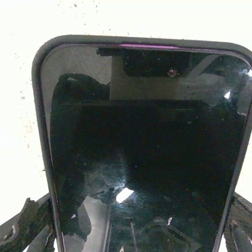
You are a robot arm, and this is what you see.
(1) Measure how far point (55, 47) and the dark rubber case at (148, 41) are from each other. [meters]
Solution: 0.031 meters.
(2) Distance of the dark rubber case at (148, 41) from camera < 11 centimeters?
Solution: Yes.
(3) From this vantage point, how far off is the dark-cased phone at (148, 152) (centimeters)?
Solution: 7.8 centimeters.
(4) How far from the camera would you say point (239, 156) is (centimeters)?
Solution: 7.8 centimeters.
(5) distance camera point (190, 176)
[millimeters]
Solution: 80 millimeters.
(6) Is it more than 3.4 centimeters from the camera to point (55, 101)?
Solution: Yes.
